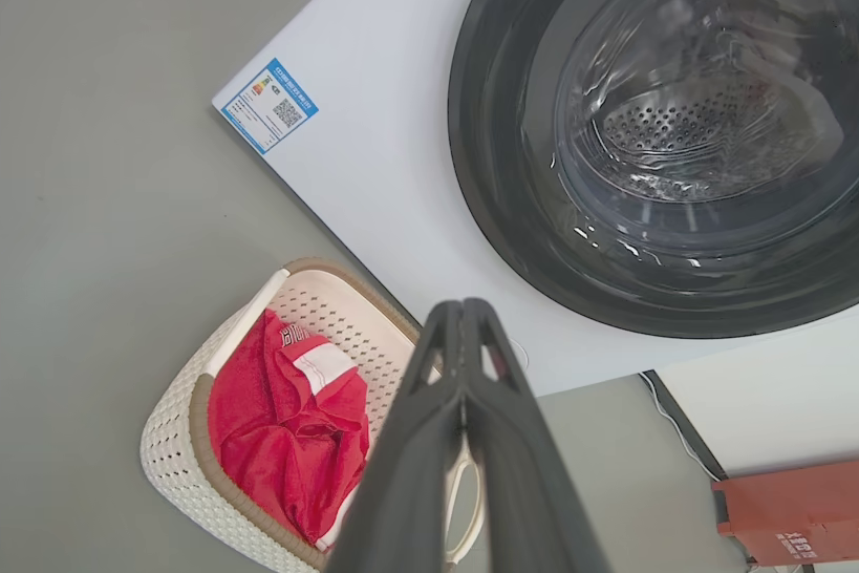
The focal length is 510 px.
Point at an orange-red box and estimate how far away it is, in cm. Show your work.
Position in the image: (832, 512)
Endpoints: (813, 467), (827, 562)
Span in the image = √((827 - 813)² + (562 - 467)²) = 96 px
Real span ≈ 35.1 cm
Depth = focal length × real span / span in the image = 510 × 35.1 / 96 = 186.5 cm
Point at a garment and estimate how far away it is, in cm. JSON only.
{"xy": [291, 391], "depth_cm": 49.6}
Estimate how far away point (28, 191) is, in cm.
45.8
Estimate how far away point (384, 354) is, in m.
0.598
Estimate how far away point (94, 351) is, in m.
0.453
